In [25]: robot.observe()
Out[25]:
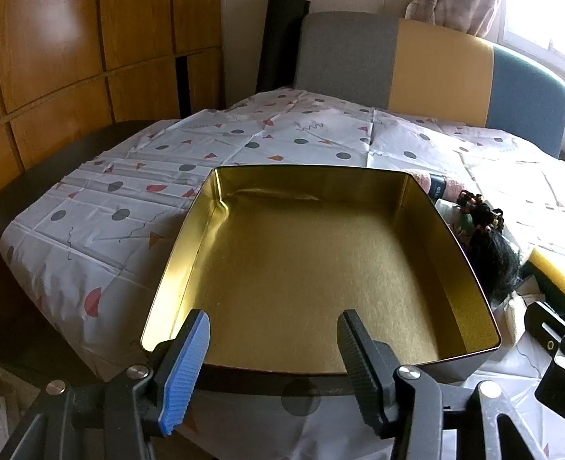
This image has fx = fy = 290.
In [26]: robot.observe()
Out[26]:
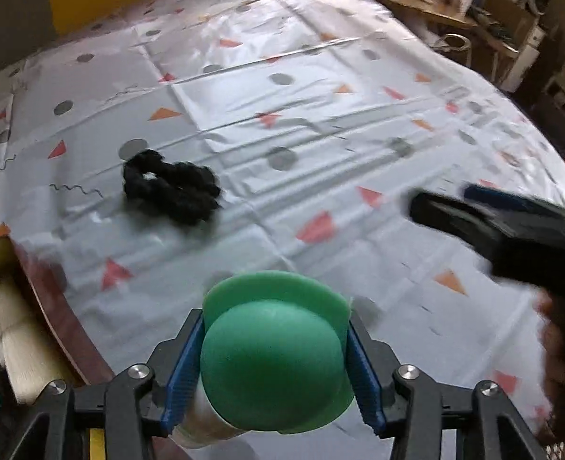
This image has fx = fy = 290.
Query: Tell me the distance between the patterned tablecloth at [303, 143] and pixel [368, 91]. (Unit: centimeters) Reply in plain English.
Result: About 15.4 cm.
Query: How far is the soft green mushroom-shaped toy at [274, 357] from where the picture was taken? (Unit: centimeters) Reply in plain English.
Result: 8.2 cm from the camera.
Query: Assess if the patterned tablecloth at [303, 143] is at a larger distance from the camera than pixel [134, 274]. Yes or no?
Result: Yes
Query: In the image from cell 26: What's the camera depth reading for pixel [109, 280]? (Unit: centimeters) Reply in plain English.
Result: Pixel [109, 280] sits about 18.6 cm away.
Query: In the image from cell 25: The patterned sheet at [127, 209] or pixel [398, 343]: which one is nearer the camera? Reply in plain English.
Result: Pretty sure it's pixel [398, 343].
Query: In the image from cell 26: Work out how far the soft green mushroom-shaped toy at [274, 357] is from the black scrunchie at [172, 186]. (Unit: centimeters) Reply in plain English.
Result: Roughly 17.4 cm in a straight line.
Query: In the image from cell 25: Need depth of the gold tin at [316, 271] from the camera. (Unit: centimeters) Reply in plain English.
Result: It's roughly 30.5 cm from the lens.
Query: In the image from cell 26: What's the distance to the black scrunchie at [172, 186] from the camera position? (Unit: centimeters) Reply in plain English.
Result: I'd say 21.7 cm.
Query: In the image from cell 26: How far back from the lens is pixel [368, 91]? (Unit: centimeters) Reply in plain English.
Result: The depth is 34.9 cm.
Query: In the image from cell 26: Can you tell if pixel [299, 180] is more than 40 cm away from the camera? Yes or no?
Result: No
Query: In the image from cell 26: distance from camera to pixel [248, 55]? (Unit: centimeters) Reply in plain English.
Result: Approximately 36.0 cm.
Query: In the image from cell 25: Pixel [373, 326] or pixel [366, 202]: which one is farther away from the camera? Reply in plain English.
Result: I'd go with pixel [366, 202].
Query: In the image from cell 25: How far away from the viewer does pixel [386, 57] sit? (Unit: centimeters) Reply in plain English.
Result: 88.4 cm from the camera.
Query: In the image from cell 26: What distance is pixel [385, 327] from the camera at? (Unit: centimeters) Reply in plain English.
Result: 20.1 cm, roughly.
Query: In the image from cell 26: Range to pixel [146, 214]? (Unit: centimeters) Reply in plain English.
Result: 21.9 cm.
